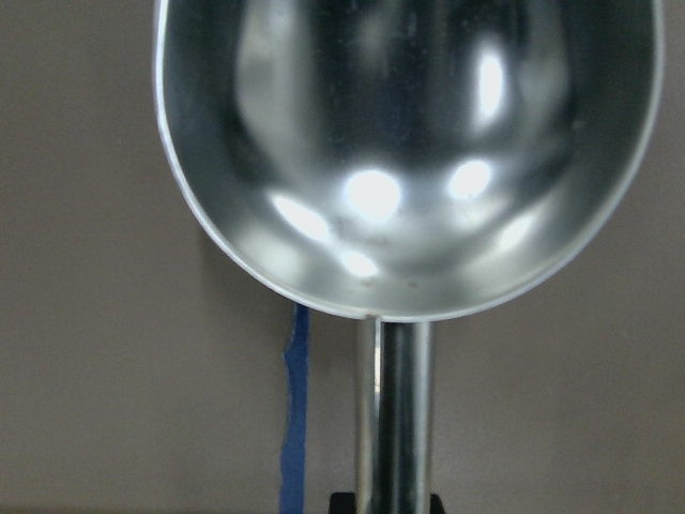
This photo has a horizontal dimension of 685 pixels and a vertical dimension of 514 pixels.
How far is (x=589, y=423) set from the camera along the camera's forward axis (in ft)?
0.637

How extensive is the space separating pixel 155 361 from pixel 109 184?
0.068 metres

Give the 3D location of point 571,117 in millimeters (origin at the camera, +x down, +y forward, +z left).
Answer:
(-36, 129, -59)

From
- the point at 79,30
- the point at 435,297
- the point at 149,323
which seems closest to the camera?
the point at 435,297

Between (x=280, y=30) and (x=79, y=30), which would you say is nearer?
(x=280, y=30)

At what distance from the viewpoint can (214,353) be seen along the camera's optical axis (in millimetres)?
188

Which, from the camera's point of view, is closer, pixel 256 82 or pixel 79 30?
pixel 256 82

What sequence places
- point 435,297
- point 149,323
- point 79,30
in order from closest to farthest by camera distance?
point 435,297 < point 79,30 < point 149,323

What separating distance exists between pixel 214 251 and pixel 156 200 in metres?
0.027

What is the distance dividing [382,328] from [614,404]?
0.133 metres

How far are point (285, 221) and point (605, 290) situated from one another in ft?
0.409

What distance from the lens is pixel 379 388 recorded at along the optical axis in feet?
0.367

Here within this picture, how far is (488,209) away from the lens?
134 millimetres

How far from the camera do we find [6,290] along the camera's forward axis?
0.600 feet

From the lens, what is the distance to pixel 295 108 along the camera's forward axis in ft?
0.445

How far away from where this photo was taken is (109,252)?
0.589 feet

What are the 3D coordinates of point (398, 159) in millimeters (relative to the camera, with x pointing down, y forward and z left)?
(-27, 139, -15)

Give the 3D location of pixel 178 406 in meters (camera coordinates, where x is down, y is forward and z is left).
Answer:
(0.059, 0.193, 0.065)

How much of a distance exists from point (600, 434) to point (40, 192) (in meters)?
0.230

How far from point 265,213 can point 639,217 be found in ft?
0.439

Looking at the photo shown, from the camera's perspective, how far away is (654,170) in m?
0.172

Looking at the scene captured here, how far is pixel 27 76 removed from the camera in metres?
0.166

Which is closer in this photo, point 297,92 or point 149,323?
point 297,92
